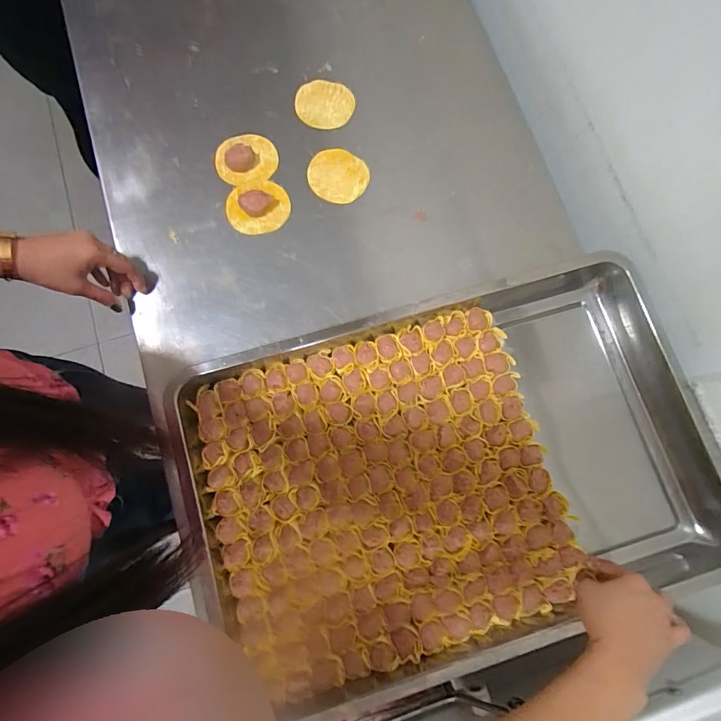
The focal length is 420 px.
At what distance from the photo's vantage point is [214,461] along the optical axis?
0.478 metres

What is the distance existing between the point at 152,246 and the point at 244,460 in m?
0.314

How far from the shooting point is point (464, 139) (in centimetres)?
59.6

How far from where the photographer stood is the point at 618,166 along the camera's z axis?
0.527m

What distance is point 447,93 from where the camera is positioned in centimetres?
61.3

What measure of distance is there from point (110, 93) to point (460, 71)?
510 mm

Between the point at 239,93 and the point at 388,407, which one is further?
the point at 239,93

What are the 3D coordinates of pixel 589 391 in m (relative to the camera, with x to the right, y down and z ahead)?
(0.501, 0.068, 0.915)

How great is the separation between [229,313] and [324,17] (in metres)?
0.475

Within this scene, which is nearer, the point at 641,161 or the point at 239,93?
the point at 641,161

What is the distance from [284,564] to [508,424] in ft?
0.987

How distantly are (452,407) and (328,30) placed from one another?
0.587 m

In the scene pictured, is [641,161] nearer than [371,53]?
Yes

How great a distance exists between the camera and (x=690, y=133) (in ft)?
1.432

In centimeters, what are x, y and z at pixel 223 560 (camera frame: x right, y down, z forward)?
(-15.0, 21.8, 45.7)

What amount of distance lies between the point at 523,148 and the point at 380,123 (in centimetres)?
20.5

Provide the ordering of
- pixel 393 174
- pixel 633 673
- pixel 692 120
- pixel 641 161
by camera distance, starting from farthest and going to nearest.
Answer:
1. pixel 393 174
2. pixel 641 161
3. pixel 692 120
4. pixel 633 673

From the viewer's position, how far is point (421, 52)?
62.1cm

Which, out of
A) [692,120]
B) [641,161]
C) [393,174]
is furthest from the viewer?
[393,174]

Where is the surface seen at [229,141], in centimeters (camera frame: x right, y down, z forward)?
(-18.3, -30.7, 58.7)

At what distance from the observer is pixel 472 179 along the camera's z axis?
0.587 metres

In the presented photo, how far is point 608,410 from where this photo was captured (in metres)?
0.889

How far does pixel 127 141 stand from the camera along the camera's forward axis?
591mm
